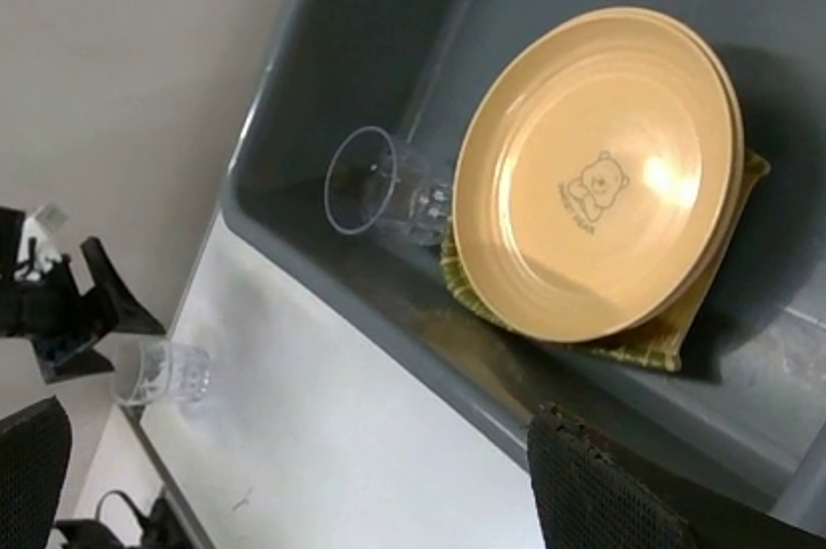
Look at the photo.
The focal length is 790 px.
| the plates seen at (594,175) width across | 19.8cm. |
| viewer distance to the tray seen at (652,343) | 45.7cm. |
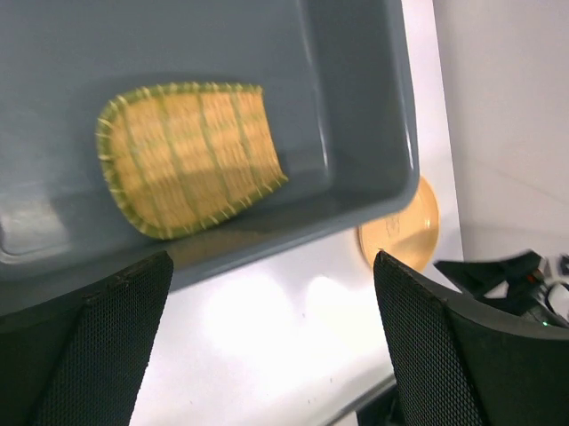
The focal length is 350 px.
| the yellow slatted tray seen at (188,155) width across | 21.1cm. |
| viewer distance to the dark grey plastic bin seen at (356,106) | 47.7cm. |
